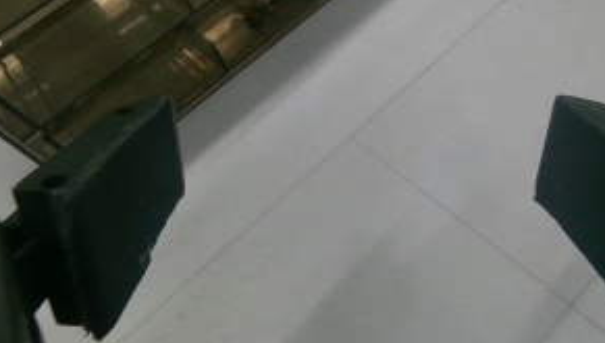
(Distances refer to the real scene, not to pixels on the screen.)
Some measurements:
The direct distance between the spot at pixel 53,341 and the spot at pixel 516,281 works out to 6.1 in.
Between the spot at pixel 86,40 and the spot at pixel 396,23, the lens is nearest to the spot at pixel 86,40.
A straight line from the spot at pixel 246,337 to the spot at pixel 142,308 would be 1.6 in long.
